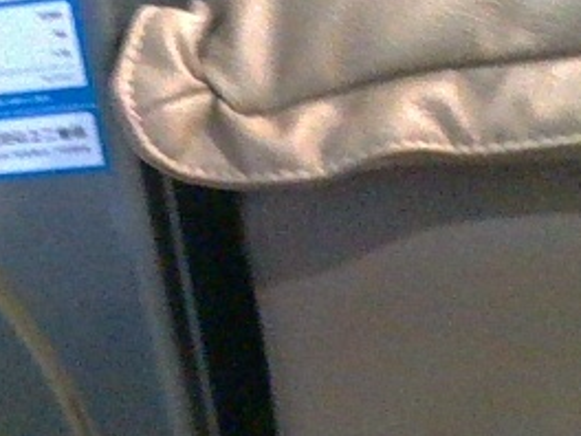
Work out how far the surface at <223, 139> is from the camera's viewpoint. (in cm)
approximately 27.6 cm
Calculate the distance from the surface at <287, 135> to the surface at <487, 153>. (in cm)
approximately 6.1 cm
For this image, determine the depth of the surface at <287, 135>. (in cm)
approximately 27.3 cm
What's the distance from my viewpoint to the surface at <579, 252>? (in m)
approximately 0.316 m
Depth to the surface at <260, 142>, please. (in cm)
approximately 27.3 cm
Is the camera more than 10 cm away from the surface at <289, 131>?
yes
